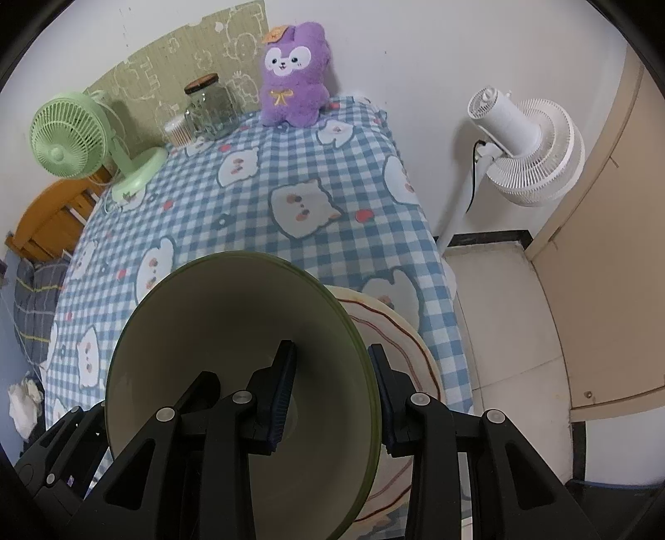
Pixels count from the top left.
**which is deeper the surface at (442, 114) or the surface at (170, 262)
A) the surface at (442, 114)
B) the surface at (170, 262)**
A

**Distance of the surface at (235, 224) from the lens?
A) 508 millimeters
B) 315 millimeters**
B

**Does the surface at (467, 285) appear deeper in the image than the surface at (403, 439)?
A) No
B) Yes**
B

